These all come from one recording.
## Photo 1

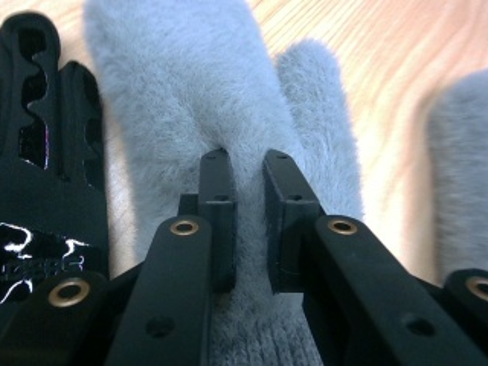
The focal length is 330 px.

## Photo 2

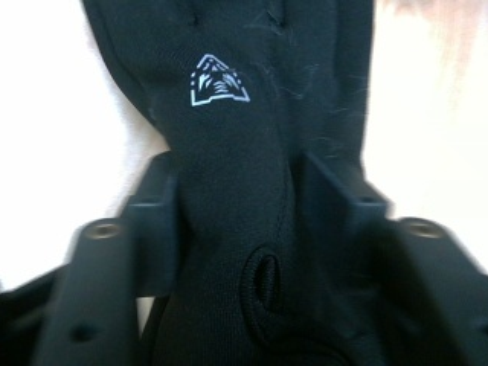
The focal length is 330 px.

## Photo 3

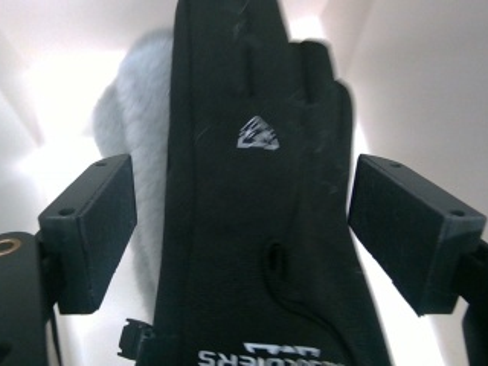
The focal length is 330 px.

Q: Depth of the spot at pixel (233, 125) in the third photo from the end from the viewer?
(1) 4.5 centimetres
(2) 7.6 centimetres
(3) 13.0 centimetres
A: (3) 13.0 centimetres
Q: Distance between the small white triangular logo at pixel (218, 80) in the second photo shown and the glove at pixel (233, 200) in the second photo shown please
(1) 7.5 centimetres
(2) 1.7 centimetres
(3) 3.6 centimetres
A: (3) 3.6 centimetres
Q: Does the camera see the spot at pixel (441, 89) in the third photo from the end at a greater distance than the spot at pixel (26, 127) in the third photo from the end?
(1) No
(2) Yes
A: (2) Yes
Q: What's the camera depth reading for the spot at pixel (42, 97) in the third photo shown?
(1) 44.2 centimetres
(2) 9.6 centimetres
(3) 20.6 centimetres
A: (3) 20.6 centimetres
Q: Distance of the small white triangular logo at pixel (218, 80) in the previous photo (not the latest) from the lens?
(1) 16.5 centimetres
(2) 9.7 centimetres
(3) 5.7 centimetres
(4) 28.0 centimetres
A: (2) 9.7 centimetres
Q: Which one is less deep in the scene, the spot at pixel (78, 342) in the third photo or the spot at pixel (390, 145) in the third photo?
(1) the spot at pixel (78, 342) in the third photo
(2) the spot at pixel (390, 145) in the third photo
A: (1) the spot at pixel (78, 342) in the third photo
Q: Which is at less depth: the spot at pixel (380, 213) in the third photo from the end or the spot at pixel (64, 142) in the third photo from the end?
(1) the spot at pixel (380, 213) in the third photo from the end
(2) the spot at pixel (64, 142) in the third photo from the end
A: (2) the spot at pixel (64, 142) in the third photo from the end
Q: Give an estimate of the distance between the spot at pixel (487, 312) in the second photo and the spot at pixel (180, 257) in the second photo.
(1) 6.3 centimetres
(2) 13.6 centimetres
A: (1) 6.3 centimetres
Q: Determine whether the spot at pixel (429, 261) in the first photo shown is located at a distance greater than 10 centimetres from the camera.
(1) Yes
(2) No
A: (1) Yes
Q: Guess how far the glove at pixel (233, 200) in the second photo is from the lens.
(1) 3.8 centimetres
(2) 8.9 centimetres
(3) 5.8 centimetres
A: (2) 8.9 centimetres
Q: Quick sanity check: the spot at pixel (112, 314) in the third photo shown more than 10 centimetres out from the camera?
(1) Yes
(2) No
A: (1) Yes
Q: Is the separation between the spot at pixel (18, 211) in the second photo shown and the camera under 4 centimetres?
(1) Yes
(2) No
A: (2) No
